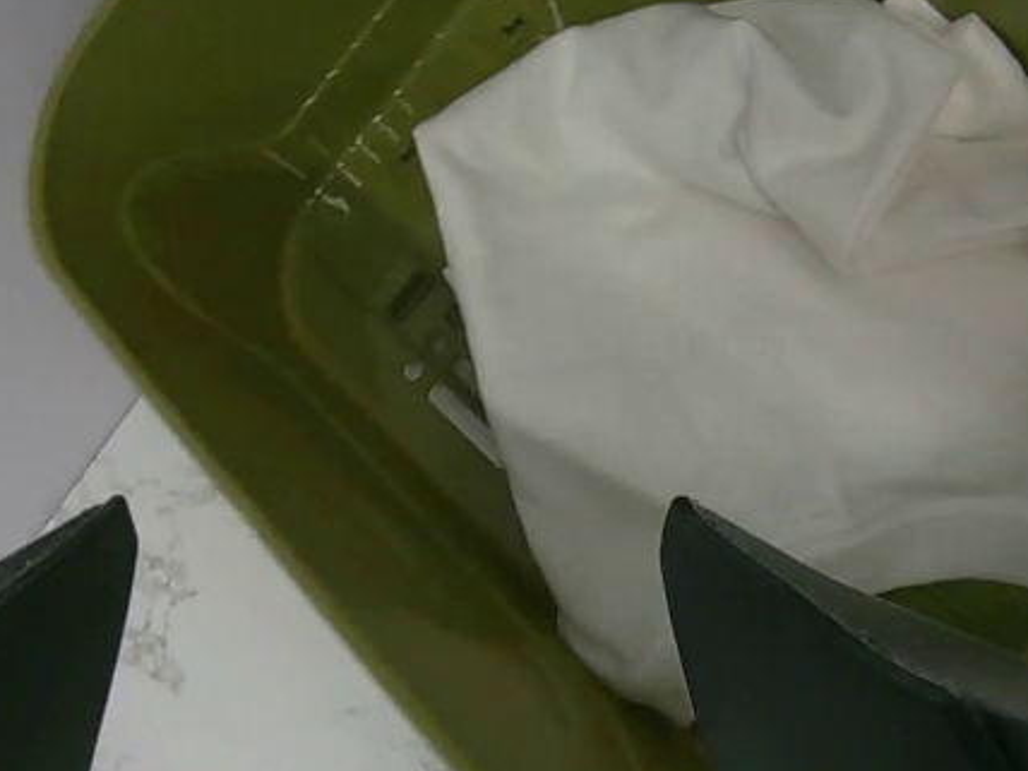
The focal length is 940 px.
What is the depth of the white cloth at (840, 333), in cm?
33.5
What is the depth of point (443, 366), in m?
0.425
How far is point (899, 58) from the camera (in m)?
0.301
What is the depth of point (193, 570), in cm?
49.6
